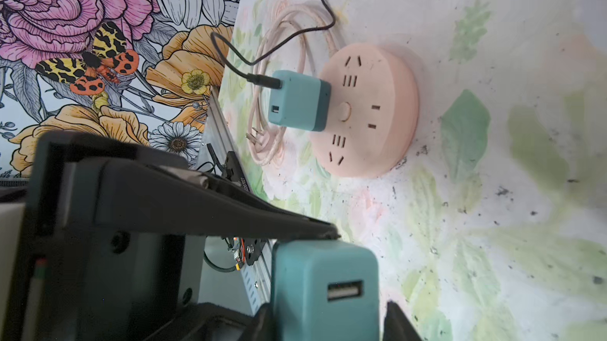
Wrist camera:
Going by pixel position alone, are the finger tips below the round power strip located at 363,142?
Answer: Yes
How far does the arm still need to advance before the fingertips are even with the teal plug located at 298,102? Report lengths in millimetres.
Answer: 144 millimetres
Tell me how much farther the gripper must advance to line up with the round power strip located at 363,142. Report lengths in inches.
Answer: 4.7 inches
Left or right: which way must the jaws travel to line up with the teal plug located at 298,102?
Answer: Left
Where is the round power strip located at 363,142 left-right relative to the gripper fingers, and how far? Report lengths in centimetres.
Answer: Right 2.4 centimetres
